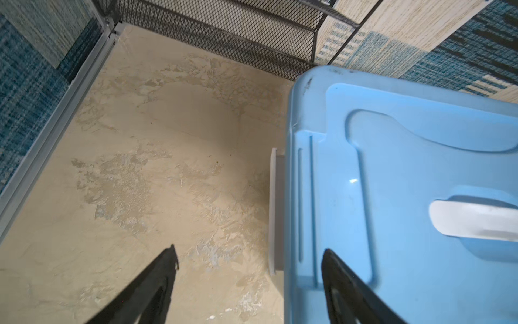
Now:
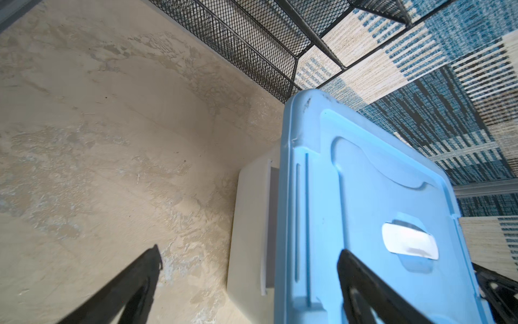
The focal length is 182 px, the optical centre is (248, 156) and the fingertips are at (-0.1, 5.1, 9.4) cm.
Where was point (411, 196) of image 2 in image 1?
[491, 163]
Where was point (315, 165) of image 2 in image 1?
[322, 147]
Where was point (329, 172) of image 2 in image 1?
[343, 150]
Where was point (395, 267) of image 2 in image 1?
[453, 253]
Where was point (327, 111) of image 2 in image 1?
[337, 85]
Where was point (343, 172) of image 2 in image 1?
[362, 148]
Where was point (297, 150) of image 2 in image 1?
[299, 135]
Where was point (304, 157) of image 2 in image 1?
[308, 140]
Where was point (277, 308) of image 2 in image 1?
[285, 287]
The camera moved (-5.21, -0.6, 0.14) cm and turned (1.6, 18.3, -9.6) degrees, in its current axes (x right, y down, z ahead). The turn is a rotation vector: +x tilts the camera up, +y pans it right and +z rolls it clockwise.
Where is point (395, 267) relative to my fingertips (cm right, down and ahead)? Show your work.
Same point in image 1: (453, 253)
Lens distortion: small
With the camera's turn undone = (453, 253) rotated by (-1.6, -18.3, 9.6) degrees = (342, 259)
Shift in x = 342 - 395 = -53 px
Pixels from centre = 342 - 248 = 94 px
Depth = (focal length × move right - pixels from centre × move ahead) / shift = (182 × (-5.21) - 94 × 0.14) / (-53) = (-948.22 - 13.16) / (-53) = -961.38 / (-53) = 18.1 cm
Right of the camera ≈ 14.7 cm
Down from the camera ≈ 10.4 cm
From the fingertips = (right, down, depth) - fingertips = (14.7, 10.4, 18.1) - (-0.1, 5.1, 9.4) = (14.8, 5.3, 8.7) cm
Is that point where the fingertips would close? no
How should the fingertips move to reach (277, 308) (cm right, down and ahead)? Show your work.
Same point in image 1: (285, 287)
Lens distortion: small
With the camera's turn undone = (285, 287) rotated by (-1.6, -18.3, 9.6) degrees = (203, 295)
Shift in x = 203 - 277 = -74 px
Pixels from centre = 203 - 248 = -45 px
Depth = (focal length × move right - pixels from centre × move ahead) / shift = (182 × (-5.21) - (-45) × 0.14) / (-74) = (-948.22 - (-6.3)) / (-74) = -941.92 / (-74) = 12.7 cm
Right of the camera ≈ 2.1 cm
Down from the camera ≈ 10.0 cm
From the fingertips = (right, down, depth) - fingertips = (2.1, 10.0, 12.7) - (-0.1, 5.1, 9.4) = (2.2, 4.9, 3.3) cm
Is that point where the fingertips would close? no
